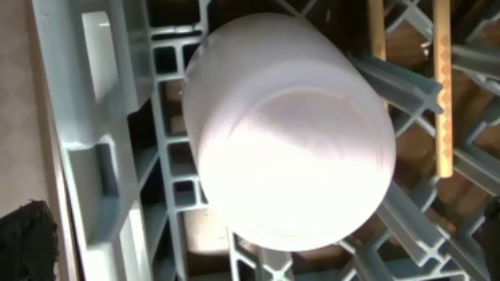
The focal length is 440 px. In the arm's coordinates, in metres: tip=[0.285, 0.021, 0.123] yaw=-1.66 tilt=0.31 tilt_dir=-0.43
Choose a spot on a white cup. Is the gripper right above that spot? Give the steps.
White cup: pixel (285, 115)
Going straight down, the gripper lands at: (249, 193)
Error right in the image ≈ 0.009 m
Error up in the image ≈ 0.022 m
Image right, in the arm's axes = (cos(yaw), sin(yaw)) = (cos(-1.66), sin(-1.66)) = (-0.089, -0.996)
Image up, in the arm's axes = (-sin(yaw), cos(yaw)) = (0.996, -0.089)
Move = error right × image right + error up × image up = 0.009 × (-0.089, -0.996) + 0.022 × (0.996, -0.089) = (0.021, -0.011) m
Target = tip + move = (0.285, 0.021) + (0.021, -0.011) = (0.306, 0.010) m
Distance to move = √(0.021² + (-0.011)²) = 0.024 m
Lined up (within 0.02 m)? 0.024 ≥ 0.02, so no
